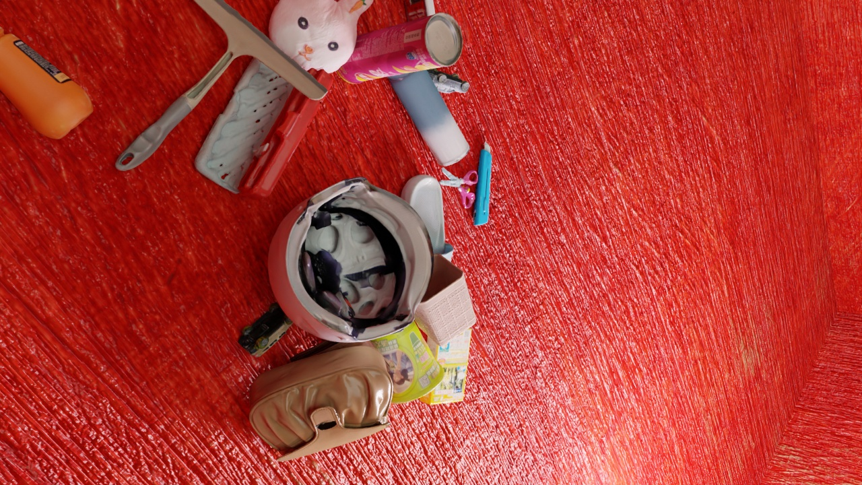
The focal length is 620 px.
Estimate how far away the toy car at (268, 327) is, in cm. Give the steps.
Opposite edges: (244, 349), (285, 314)
Actual span across the view ≈ 7.7 cm
Span in pixels = √((285 - 244)² + (349 - 314)²) = 54 px
Depth = focal length · actual span / span in pixels = 620 · 7.7 / 54 = 88.4 cm
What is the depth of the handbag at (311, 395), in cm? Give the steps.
Opposite edges: (251, 425), (390, 377)
Actual span across the view ≈ 21.1 cm
Span in pixels = √((390 - 251)² + (425 - 377)²) = 147 px
Depth = focal length · actual span / span in pixels = 620 · 21.1 / 147 = 89.0 cm
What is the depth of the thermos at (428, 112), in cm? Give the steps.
Opposite edges: (407, 74), (455, 163)
Actual span across the view ≈ 16.9 cm
Span in pixels = √((455 - 407)² + (163 - 74)²) = 101 px
Depth = focal length · actual span / span in pixels = 620 · 16.9 / 101 = 103.7 cm
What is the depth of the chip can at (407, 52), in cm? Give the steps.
Opposite edges: (339, 70), (462, 46)
Actual span across the view ≈ 18.0 cm
Span in pixels = √((462 - 339)² + (70 - 46)²) = 125 px
Depth = focal length · actual span / span in pixels = 620 · 18.0 / 125 = 89.3 cm
